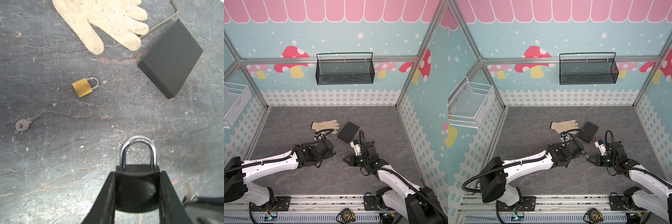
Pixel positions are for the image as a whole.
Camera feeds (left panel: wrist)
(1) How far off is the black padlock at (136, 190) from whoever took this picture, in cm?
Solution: 7.9 cm.
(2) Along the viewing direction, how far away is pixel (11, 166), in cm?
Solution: 19.9 cm.
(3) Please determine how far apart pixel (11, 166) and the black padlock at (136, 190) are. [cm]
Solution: 19.0 cm.
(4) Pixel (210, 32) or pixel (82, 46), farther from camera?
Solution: Pixel (210, 32).
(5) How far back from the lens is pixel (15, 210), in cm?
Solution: 19.4 cm.
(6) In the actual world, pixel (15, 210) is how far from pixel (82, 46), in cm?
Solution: 24.5 cm.
